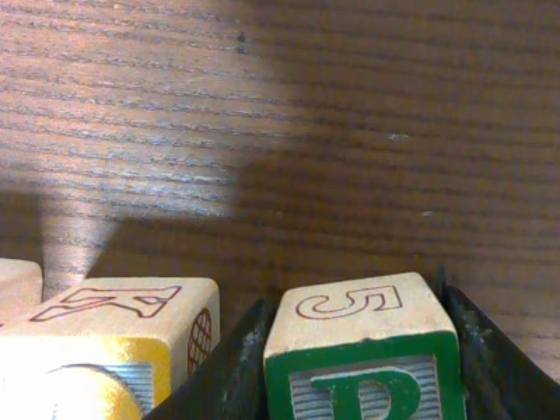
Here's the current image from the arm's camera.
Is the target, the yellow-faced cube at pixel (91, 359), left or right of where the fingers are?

left

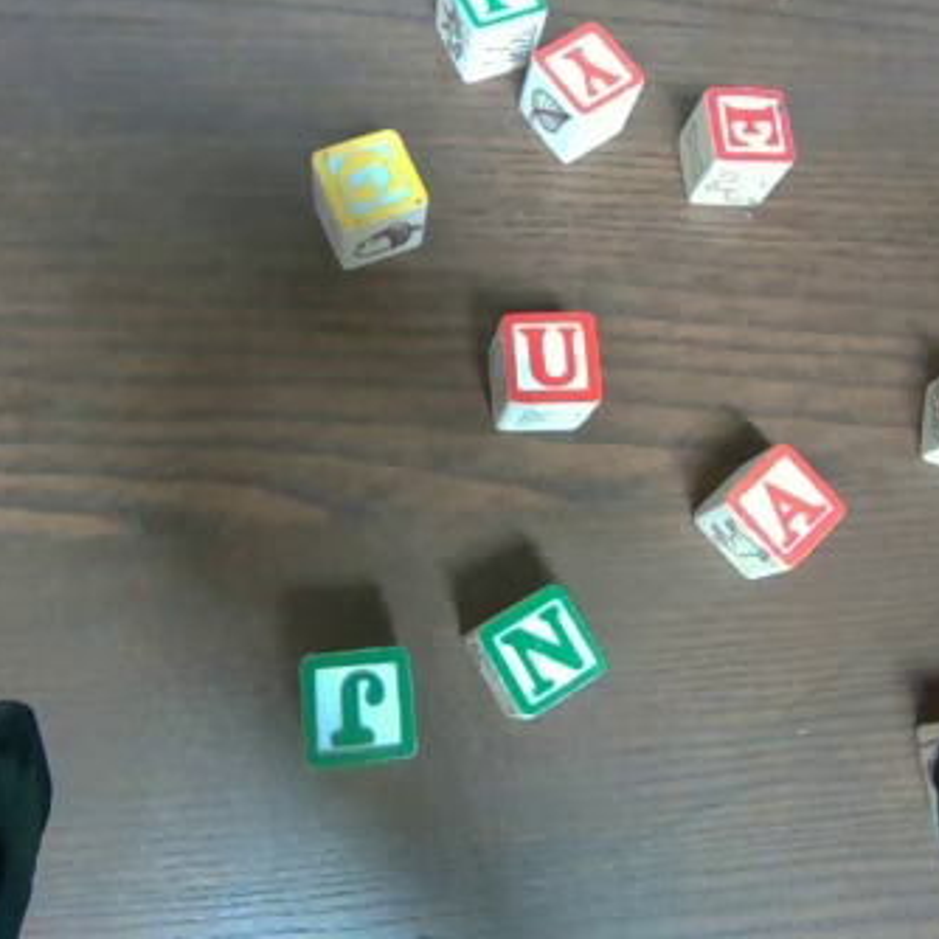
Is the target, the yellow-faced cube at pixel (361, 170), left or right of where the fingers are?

left

